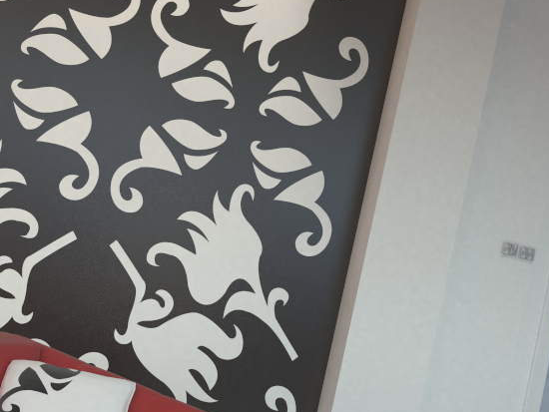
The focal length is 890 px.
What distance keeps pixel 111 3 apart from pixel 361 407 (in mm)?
2133

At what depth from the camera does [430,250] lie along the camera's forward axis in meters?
4.06

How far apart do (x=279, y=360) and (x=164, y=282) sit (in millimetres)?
648

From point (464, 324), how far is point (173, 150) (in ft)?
5.33

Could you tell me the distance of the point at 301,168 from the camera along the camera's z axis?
4139 millimetres

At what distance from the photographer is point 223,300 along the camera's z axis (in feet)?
13.3

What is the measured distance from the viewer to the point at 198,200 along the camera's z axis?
13.2 ft

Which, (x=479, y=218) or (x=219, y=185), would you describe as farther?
(x=479, y=218)

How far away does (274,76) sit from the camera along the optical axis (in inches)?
162

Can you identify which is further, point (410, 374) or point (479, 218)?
point (479, 218)

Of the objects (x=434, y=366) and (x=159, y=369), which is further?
(x=434, y=366)

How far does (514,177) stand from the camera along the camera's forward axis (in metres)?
4.37

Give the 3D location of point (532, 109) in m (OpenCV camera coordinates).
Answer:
(1.26, -0.47, 4.40)

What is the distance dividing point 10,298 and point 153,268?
64cm

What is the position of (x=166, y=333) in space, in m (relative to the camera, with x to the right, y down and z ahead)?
(-0.49, 0.58, 3.98)

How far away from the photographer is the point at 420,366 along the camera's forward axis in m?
4.04

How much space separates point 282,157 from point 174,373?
3.64ft

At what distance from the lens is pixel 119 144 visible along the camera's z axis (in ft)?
13.0

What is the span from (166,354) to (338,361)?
0.78 metres

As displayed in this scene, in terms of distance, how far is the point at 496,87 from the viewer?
4.36 m

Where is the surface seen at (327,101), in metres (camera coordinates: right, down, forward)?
(0.25, -0.49, 4.17)
